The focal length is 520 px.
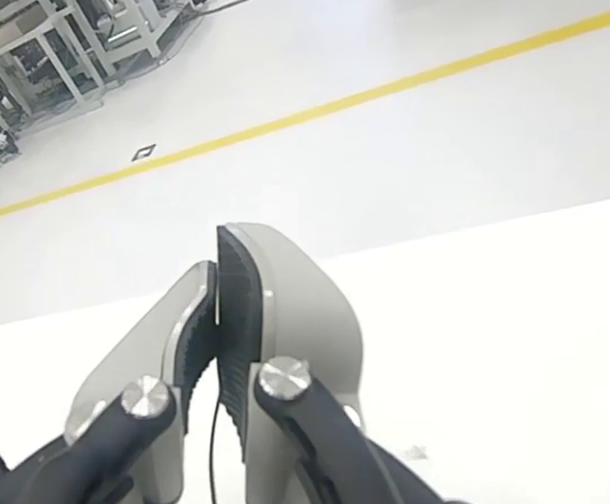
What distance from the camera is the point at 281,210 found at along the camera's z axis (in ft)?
5.70

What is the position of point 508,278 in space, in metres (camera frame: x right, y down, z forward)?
(0.132, 0.018, 0.374)

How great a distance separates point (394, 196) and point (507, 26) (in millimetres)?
992

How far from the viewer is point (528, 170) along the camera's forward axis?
148.0 cm

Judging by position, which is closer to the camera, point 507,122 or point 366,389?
point 366,389

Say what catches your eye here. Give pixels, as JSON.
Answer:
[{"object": "thin black zip tie", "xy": [214, 494]}]

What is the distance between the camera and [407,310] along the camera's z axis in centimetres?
38.0

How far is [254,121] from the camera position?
2.31 m

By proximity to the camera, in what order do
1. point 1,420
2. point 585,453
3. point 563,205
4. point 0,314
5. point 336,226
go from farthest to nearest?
1. point 0,314
2. point 336,226
3. point 563,205
4. point 1,420
5. point 585,453

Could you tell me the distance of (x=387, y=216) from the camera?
152.8 cm

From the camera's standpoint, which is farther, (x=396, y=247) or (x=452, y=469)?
(x=396, y=247)

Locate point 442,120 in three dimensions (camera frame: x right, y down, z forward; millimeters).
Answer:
(434, -434, 1803)

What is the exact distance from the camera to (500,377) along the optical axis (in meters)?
0.32

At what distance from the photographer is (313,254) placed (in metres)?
1.51

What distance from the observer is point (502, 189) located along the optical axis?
145.7 cm

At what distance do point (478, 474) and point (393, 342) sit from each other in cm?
10.1

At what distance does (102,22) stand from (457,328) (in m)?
4.02

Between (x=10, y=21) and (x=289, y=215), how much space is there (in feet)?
10.17
